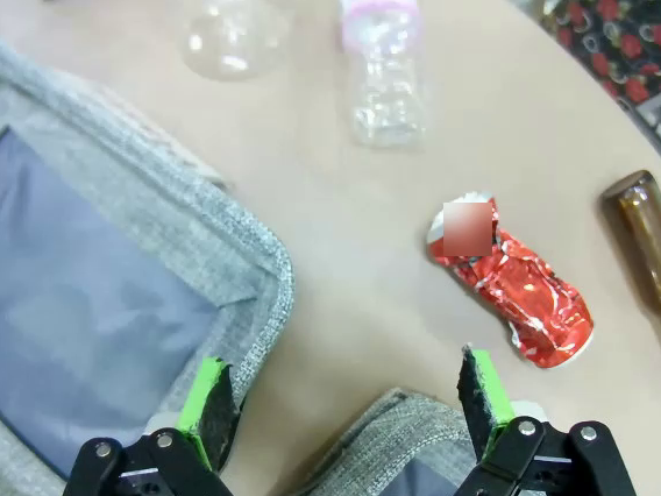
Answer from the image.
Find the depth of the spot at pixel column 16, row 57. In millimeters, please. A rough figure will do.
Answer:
~173 mm.
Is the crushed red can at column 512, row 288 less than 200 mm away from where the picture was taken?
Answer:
No.
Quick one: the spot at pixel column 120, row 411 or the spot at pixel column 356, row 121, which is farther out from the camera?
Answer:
The spot at pixel column 356, row 121.
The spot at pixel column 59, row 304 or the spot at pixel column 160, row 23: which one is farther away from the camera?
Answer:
The spot at pixel column 160, row 23.
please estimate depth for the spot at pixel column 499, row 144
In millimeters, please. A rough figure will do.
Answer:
~294 mm.
